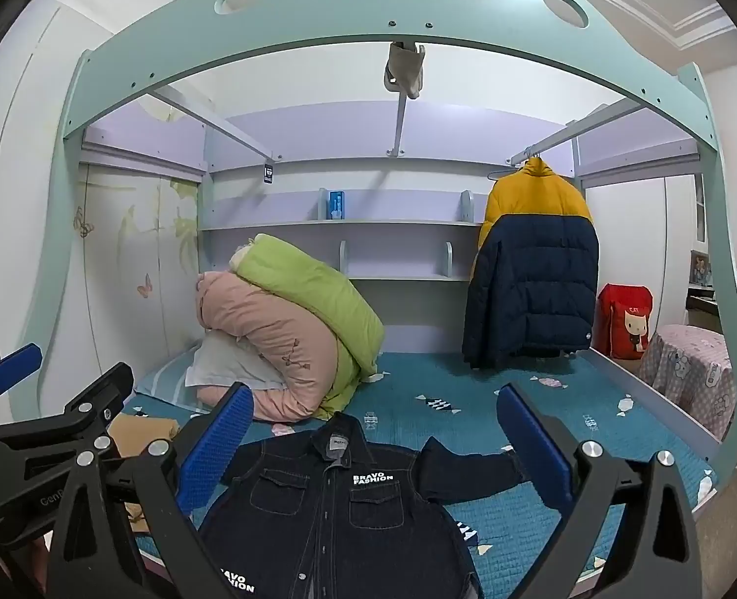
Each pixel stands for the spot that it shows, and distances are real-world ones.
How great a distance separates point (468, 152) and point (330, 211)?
2.222 ft

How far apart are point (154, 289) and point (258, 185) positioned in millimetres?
687

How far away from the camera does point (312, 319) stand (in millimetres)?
907

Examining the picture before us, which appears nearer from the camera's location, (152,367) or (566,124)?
(152,367)

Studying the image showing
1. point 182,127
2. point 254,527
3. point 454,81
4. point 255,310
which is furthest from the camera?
point 454,81

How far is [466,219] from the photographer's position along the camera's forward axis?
1.203 m

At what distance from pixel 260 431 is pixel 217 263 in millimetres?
925

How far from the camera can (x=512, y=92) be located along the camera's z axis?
1.117 meters

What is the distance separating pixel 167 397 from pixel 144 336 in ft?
0.893

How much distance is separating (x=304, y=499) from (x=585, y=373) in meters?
1.207

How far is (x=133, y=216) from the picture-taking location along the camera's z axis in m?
0.841

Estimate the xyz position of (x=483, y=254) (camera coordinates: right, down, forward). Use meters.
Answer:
(0.397, -0.158, 0.993)

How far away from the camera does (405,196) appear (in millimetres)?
1290

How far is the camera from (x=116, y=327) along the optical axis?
78.5 cm

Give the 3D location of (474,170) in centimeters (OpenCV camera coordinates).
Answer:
(48.6, -59.5, 125.1)

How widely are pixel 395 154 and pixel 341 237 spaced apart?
433 mm

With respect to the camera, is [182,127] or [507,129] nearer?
[182,127]

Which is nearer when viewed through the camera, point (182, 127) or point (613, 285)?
point (182, 127)

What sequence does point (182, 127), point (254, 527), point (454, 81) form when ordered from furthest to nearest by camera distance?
point (454, 81), point (182, 127), point (254, 527)

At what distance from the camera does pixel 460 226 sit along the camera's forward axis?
1240 millimetres

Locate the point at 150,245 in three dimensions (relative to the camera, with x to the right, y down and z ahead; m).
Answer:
(-0.866, -0.215, 0.959)

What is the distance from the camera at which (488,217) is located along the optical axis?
0.998 m

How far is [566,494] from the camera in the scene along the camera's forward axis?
5.8cm
